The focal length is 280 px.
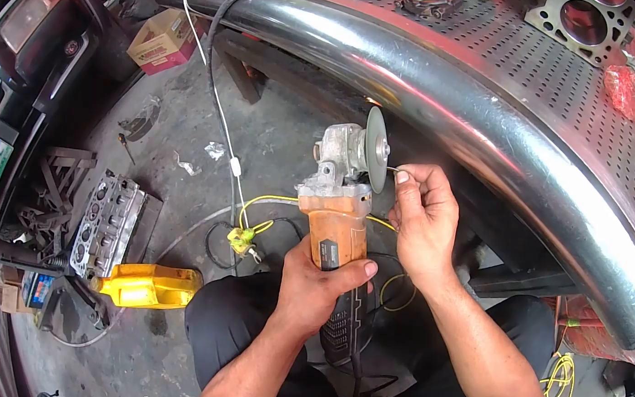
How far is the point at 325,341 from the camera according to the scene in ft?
1.010

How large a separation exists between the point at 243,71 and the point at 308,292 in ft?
3.296

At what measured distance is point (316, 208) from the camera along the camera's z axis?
0.262 m

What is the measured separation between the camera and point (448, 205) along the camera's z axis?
258 millimetres

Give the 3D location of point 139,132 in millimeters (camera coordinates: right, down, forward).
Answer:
(-863, -342, 1138)

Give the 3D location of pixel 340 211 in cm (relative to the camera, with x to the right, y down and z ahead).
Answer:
(2.1, 1.1, 25.2)

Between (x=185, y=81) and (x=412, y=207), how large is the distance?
133.8 cm

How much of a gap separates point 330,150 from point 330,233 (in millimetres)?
78

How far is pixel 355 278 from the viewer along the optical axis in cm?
25.4

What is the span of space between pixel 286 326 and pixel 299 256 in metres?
0.076

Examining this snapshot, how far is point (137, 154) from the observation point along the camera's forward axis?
3.681 feet

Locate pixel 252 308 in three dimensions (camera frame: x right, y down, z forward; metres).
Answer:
(-0.087, 0.142, 0.339)

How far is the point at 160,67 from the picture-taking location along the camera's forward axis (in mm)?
1273

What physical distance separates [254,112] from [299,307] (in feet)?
2.944

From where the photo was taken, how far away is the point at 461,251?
0.687m

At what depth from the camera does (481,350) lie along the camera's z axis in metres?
0.233

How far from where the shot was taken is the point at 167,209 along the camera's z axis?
3.190ft

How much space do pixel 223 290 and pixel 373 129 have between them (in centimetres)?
28.0
